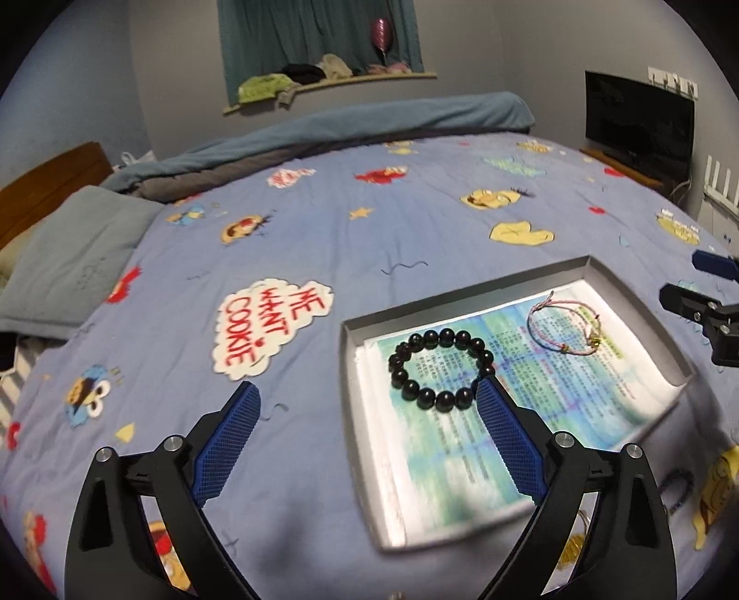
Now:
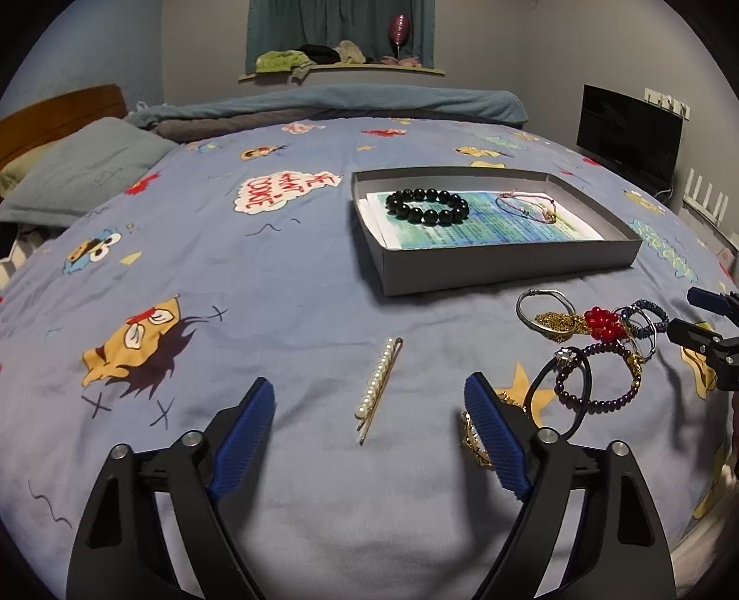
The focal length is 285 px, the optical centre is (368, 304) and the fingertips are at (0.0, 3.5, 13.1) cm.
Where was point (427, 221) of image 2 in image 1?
[441, 404]
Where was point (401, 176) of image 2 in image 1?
[404, 314]
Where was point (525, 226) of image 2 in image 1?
[563, 374]
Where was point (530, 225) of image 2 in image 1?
[569, 371]
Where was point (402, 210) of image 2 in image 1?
[409, 390]
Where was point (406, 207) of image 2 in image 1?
[413, 384]
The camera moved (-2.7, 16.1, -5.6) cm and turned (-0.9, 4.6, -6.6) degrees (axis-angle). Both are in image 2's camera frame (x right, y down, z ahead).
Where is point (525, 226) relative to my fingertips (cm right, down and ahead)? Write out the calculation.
Same point in image 1: (563, 374)
Lens distortion: too large to triangulate
Depth by eye ≈ 26.9 cm
Right of the camera ≈ 17.1 cm
Down from the camera ≈ -8.5 cm
From the fingertips = (right, down, depth) - fingertips = (17.1, -8.5, 26.9) - (0.0, 3.5, 13.1) = (17.1, -12.0, 13.8) cm
Between the fingers? no
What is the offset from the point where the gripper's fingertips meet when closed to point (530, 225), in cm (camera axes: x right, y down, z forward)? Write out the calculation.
Same point in image 1: (569, 371)
Lens distortion: too large to triangulate
Depth by eye ≈ 27.0 cm
Right of the camera ≈ 17.9 cm
Down from the camera ≈ -8.7 cm
From the fingertips = (right, down, depth) - fingertips = (17.9, -8.7, 27.0) - (0.0, 3.5, 13.1) = (17.9, -12.2, 13.9) cm
Between the fingers? no
